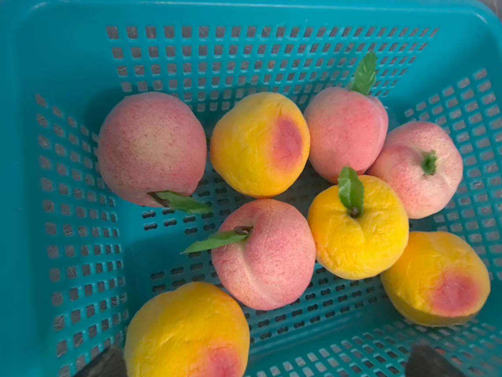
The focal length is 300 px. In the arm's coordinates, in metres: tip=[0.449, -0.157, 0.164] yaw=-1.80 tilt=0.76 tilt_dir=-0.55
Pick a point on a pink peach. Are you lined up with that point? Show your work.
Pink peach: pixel (151, 150)
Spot straight below the gripper: (222, 317)
Gap right in the picture ≈ -0.047 m
Gap up in the picture ≈ 0.091 m
Picture right, in the arm's axes = (cos(yaw), sin(yaw)) = (cos(-1.80), sin(-1.80)) = (-0.227, -0.974)
Picture up, in the arm's axes = (-sin(yaw), cos(yaw)) = (0.974, -0.227)
Move = gap right * picture right + gap up * picture up = -0.047 * (-0.227, -0.974) + 0.091 * (0.974, -0.227) = (0.099, 0.025) m
Goal = tip + move = (0.449, -0.157) + (0.099, 0.025) = (0.548, -0.132) m
Distance to move = sqrt(0.099^2 + 0.025^2) = 0.102 m
Lined up (within 0.02 m)? 0.102 >= 0.02, so no
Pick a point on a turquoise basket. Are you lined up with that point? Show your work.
Turquoise basket: pixel (80, 43)
Spot straight below the gripper: (222, 317)
Gap right in the picture ≈ -0.089 m
Gap up in the picture ≈ 0.145 m
Picture right, in the arm's axes = (cos(yaw), sin(yaw)) = (cos(-1.80), sin(-1.80)) = (-0.227, -0.974)
Picture up, in the arm's axes = (-sin(yaw), cos(yaw)) = (0.974, -0.227)
Move = gap right * picture right + gap up * picture up = -0.089 * (-0.227, -0.974) + 0.145 * (0.974, -0.227) = (0.161, 0.054) m
Goal = tip + move = (0.449, -0.157) + (0.161, 0.054) = (0.610, -0.103) m
Distance to move = sqrt(0.161^2 + 0.054^2) = 0.170 m
Lined up (within 0.02 m)? 0.170 >= 0.02, so no
